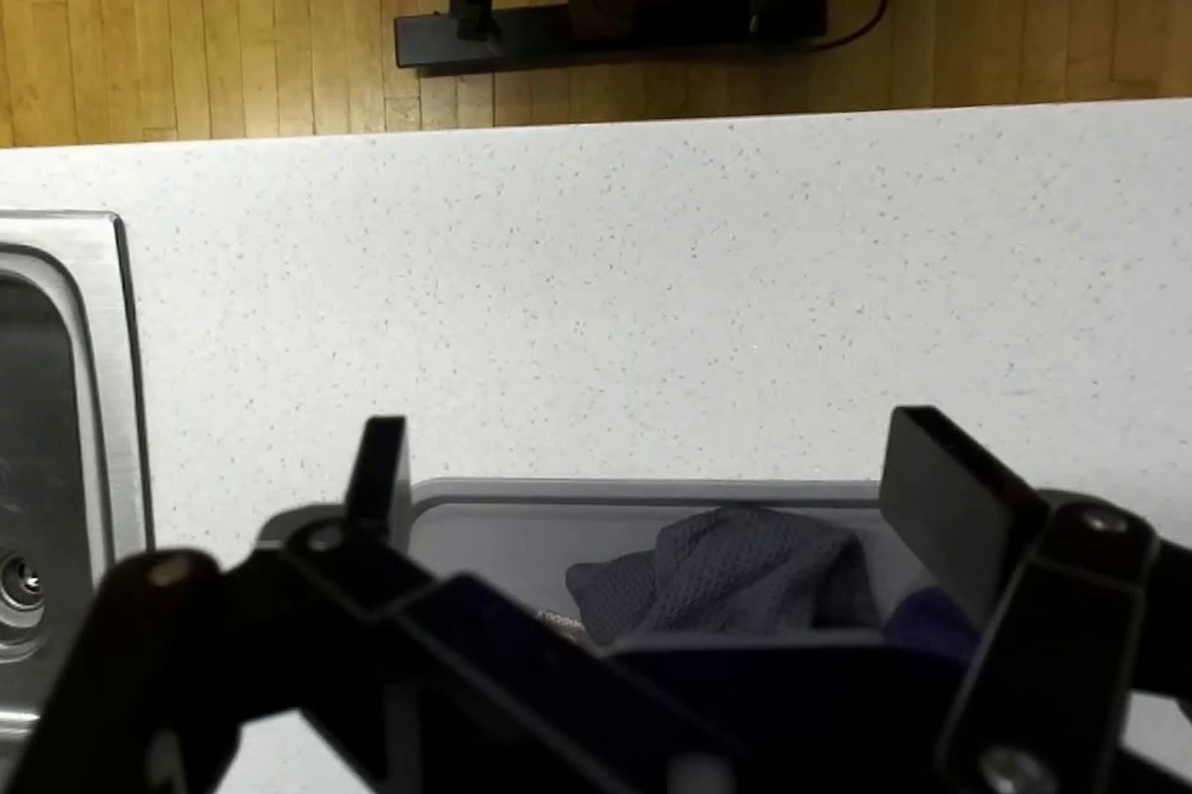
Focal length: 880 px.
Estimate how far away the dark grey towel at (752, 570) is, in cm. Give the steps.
Actual size ≈ 17.1 cm
Opposite edges: (566, 582), (864, 563)
Size in pixels = √((864 − 566)² + (582 − 563)²) = 299 px
Distance from the camera = focal length × actual size ÷ size in pixels = 880 × 17.1 ÷ 299 = 50.3 cm
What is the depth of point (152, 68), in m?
1.45
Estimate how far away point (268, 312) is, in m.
0.56
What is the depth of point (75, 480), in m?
0.74
